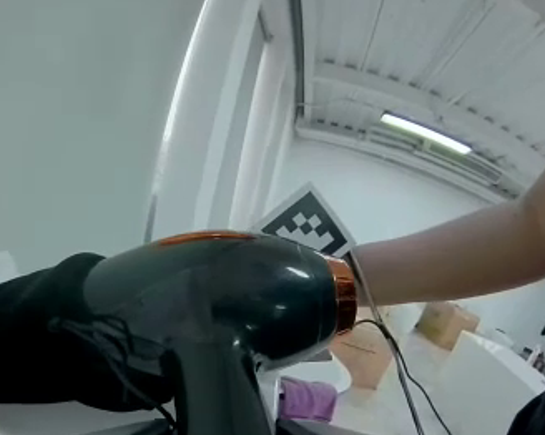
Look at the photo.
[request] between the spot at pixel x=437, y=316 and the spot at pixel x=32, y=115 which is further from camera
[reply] The spot at pixel x=437, y=316
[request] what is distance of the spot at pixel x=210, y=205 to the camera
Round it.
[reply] 4 ft
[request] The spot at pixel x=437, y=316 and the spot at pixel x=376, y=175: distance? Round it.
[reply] 7 ft
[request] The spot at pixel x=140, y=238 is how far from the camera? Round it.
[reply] 3 ft
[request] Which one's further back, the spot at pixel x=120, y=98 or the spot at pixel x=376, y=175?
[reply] The spot at pixel x=376, y=175
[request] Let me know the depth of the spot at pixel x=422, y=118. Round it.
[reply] 9 ft
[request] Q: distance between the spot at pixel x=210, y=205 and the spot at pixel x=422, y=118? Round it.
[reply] 9 ft
